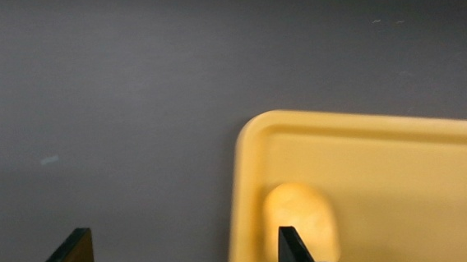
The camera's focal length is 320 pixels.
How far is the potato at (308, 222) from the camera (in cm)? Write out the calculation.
True size: about 6.9 cm
Edges: (263, 223), (335, 222)
Apparent size = sqrt((335 - 263)^2 + (223 - 222)^2) = 72 px
Depth = focal length * true size / apparent size = 320 * 6.9 / 72 = 30.7 cm
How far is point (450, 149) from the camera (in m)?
0.32
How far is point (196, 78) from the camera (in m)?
0.36
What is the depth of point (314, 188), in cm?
34.1
